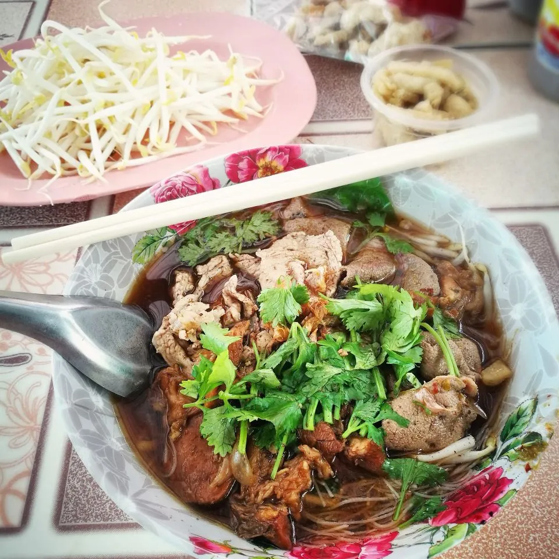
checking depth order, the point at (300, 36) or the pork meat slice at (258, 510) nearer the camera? the pork meat slice at (258, 510)
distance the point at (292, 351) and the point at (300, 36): about 272 mm
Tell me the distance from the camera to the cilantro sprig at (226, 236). about 348 mm
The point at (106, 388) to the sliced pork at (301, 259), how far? about 100 mm
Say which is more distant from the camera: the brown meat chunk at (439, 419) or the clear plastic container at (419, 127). the clear plastic container
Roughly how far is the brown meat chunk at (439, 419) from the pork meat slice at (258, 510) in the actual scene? about 77 mm
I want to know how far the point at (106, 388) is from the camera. about 294 mm
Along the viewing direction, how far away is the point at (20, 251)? about 301 mm
